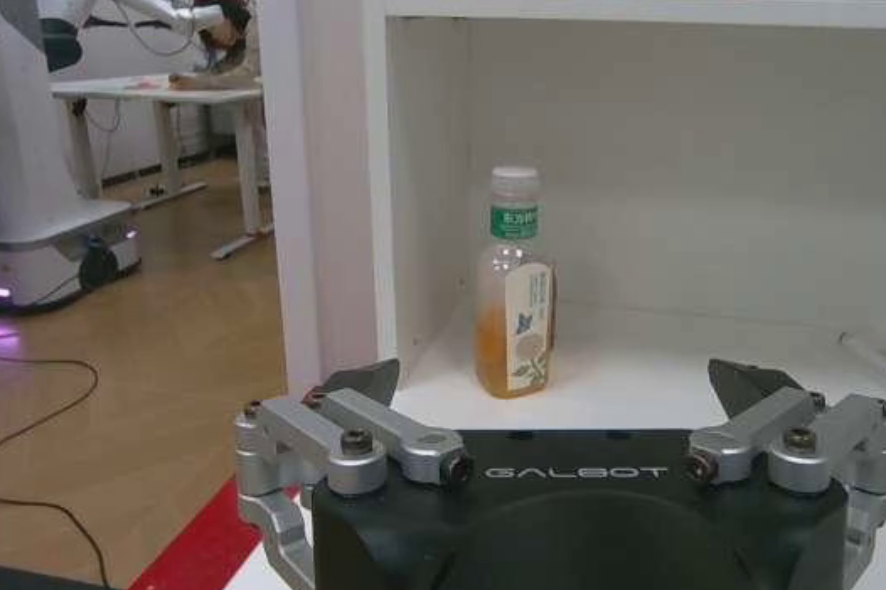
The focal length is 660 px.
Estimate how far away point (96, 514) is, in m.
1.480
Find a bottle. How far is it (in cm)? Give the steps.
Pixel: (516, 278)
Edge pixels: (515, 167), (515, 396)
Span in the image = 396 − 167 = 229 px
Actual span ≈ 20.6 cm
Depth = focal length × actual span / span in the image = 660 × 20.6 / 229 = 59.4 cm
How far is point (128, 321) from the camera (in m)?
2.401
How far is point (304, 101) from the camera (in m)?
0.803
